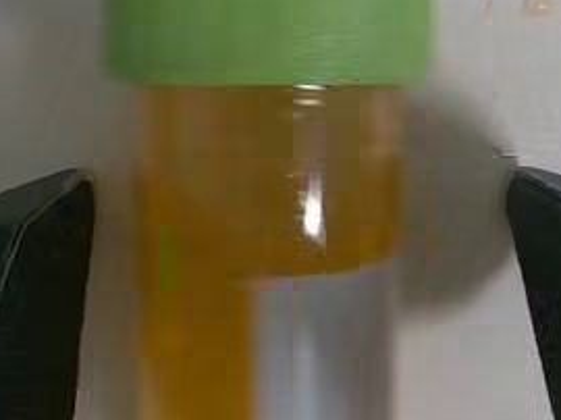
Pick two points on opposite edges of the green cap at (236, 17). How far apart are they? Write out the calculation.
True size ≈ 3.4 cm
Edges: (104, 17), (429, 17)
Apparent size = 429 − 104 = 325 px
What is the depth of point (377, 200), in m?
0.09
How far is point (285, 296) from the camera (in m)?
0.09
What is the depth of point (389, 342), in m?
0.10
